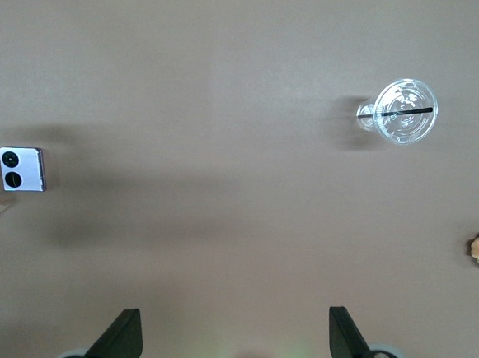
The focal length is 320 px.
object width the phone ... 7.9 cm
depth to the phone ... 61.4 cm
